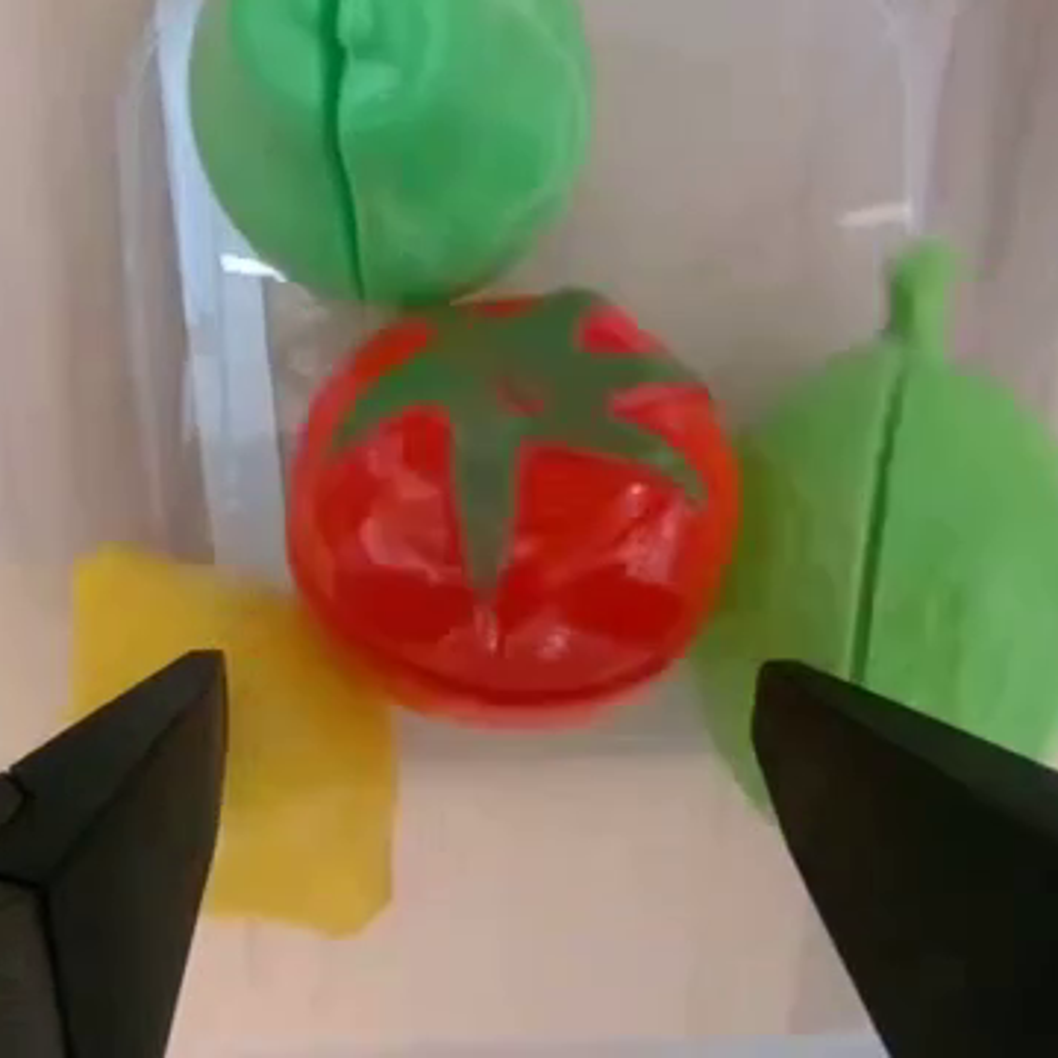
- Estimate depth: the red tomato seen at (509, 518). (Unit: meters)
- 0.089 meters, roughly.
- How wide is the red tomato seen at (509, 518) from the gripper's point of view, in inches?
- About 1.8 inches.
